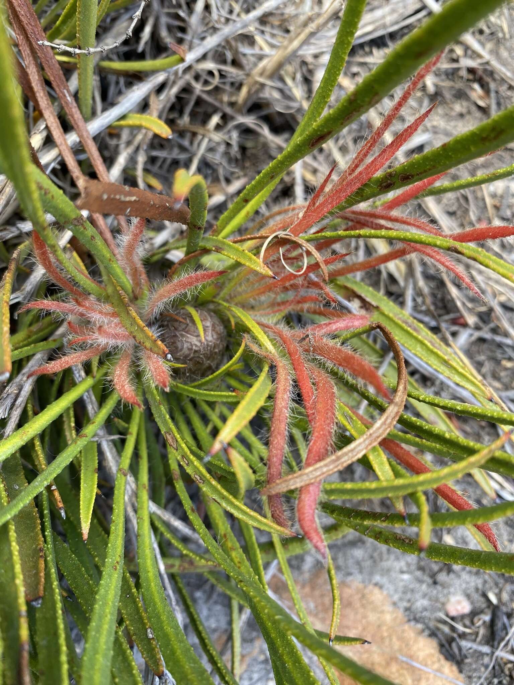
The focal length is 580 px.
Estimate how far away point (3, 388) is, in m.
0.258
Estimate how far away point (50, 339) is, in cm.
27.4
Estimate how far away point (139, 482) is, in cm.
26.1
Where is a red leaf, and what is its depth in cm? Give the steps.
Pixel: (315, 456)
Edge pixels: (323, 560), (325, 374)
Size in the image = √((325 − 323)² + (560 − 374)²) = 186 px
True size ≈ 6.5 cm
Depth = focal length × true size / size in the image = 580 × 6.5 / 186 = 20.3 cm
